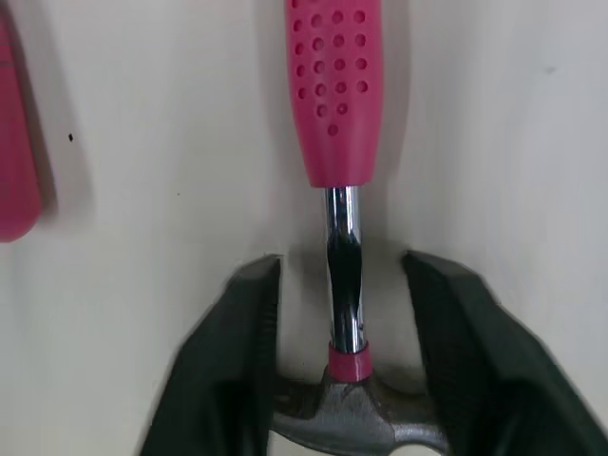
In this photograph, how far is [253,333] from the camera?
0.064 m

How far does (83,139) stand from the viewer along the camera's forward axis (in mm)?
107

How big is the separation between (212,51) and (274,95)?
0.064ft

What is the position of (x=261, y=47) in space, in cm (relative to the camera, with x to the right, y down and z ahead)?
(-1.2, -4.7, 9.4)

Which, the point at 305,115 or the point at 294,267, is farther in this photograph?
the point at 294,267

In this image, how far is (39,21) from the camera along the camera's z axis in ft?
0.328

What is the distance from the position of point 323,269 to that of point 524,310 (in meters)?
0.056

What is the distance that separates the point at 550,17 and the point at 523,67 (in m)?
0.011

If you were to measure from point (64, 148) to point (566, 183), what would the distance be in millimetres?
138

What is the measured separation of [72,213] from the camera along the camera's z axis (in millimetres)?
114

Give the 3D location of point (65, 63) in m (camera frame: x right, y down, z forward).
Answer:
(-0.067, -0.046, 0.102)

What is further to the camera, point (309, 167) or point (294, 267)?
point (294, 267)

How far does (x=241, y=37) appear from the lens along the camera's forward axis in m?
0.094

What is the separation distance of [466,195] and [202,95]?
7.4 centimetres

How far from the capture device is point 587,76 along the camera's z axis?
0.086 m

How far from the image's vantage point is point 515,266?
0.098 m

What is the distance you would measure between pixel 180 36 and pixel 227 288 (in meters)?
0.067

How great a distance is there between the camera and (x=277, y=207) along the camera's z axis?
103 mm

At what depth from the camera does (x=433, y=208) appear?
9.7cm

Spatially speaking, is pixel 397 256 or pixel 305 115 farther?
pixel 397 256

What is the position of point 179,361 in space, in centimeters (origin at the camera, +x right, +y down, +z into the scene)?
(-2.1, 2.2, 6.2)
